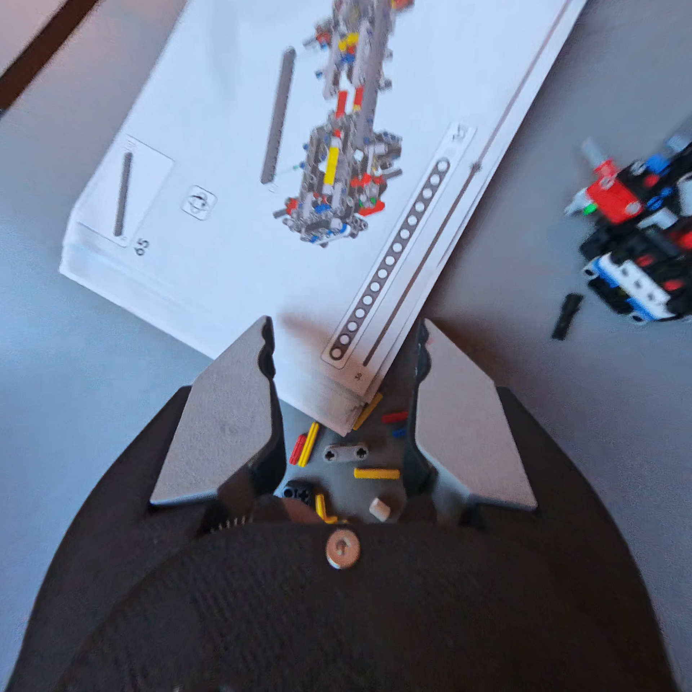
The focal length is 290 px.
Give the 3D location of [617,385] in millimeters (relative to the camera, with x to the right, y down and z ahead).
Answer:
(140, 21, 150)

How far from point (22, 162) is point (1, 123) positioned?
30 mm

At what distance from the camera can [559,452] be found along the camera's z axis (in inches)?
2.78

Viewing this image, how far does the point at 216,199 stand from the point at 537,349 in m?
0.19

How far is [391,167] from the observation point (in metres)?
0.16

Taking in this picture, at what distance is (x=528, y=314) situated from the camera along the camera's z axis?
15.5cm

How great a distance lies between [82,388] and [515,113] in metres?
0.28

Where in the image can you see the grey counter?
[75, 393]

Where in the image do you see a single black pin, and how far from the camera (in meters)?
(565, 316), 0.150 meters

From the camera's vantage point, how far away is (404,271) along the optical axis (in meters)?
0.16

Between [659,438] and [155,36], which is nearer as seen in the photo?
[659,438]

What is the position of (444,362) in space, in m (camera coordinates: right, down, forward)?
(0.034, 0.006, 0.100)

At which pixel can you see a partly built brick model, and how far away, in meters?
(644, 262), 0.132 meters

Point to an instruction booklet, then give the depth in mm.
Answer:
(232, 232), 161 mm

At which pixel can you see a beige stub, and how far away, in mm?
(380, 508), 146 mm

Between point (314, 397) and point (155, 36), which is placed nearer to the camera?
point (314, 397)

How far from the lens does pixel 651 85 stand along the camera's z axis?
0.532 feet

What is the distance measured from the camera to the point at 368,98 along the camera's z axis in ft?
0.52

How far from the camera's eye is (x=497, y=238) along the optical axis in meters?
0.16

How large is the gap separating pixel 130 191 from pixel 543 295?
23.5cm

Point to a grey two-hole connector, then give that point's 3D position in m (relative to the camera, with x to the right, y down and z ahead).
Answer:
(346, 453), at (0.000, 0.055, 0.147)

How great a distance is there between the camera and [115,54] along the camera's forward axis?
0.18 m
